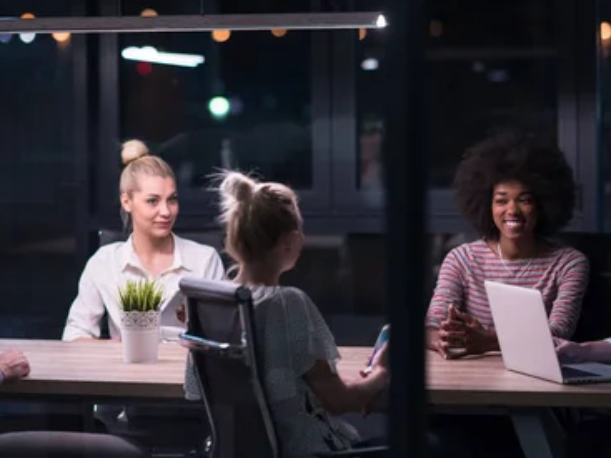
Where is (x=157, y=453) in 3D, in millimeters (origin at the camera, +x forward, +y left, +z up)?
(4382, 442, -670)

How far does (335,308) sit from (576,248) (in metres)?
2.05

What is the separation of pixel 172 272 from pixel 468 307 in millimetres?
940

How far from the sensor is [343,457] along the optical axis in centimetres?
338

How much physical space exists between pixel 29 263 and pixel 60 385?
3.12m

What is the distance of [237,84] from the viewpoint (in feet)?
21.9

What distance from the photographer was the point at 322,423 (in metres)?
3.41

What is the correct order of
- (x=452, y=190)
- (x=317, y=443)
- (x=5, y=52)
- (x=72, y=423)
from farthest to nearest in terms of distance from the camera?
1. (x=5, y=52)
2. (x=452, y=190)
3. (x=72, y=423)
4. (x=317, y=443)

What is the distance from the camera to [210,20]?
4712 mm

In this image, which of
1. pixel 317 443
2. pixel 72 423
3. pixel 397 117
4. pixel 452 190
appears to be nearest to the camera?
pixel 397 117

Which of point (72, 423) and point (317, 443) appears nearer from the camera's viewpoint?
point (317, 443)

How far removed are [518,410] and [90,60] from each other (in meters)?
3.62

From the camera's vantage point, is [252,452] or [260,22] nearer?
[252,452]

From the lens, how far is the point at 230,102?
6797mm

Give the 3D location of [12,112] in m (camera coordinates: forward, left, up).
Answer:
(6.86, 1.37, 0.55)

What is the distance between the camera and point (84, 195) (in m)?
6.76

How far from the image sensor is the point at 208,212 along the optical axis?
21.0 ft

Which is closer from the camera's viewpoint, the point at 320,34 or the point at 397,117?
the point at 397,117

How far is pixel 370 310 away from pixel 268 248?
2.85m

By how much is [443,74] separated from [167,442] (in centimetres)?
278

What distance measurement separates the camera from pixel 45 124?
22.4 ft

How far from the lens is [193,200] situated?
21.6ft

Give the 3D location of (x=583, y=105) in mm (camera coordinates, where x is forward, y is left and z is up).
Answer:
(6320, -1205, 534)
